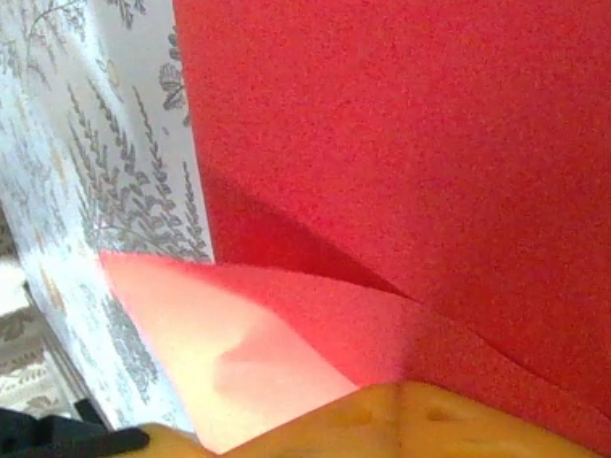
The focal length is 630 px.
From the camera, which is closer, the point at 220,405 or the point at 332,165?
the point at 332,165

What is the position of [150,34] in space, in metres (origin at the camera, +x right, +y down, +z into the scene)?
(-0.034, -0.043, 0.140)

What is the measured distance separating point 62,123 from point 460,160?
8.54 inches

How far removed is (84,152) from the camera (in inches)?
9.29

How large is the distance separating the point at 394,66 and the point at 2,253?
0.674 metres

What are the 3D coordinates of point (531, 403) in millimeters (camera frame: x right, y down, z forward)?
(27, 21, 74)

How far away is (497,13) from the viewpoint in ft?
0.192

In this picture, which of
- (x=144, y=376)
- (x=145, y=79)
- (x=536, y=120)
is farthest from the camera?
(x=144, y=376)

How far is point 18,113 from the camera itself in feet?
1.119

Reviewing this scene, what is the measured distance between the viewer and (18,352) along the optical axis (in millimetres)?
706

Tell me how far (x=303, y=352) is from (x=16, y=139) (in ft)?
1.016

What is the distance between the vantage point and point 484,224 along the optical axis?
0.229 feet

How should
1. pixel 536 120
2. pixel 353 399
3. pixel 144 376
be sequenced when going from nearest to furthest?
pixel 536 120, pixel 353 399, pixel 144 376

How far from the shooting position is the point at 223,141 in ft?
0.390

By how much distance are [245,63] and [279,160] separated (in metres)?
0.017

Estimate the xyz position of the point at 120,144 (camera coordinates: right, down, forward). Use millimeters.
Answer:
(-53, -25, 190)

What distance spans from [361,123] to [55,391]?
2.395 ft

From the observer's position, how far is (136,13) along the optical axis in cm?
14.4

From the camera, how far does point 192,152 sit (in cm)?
14.2

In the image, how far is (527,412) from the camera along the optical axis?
75 mm

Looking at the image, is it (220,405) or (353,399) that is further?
(220,405)
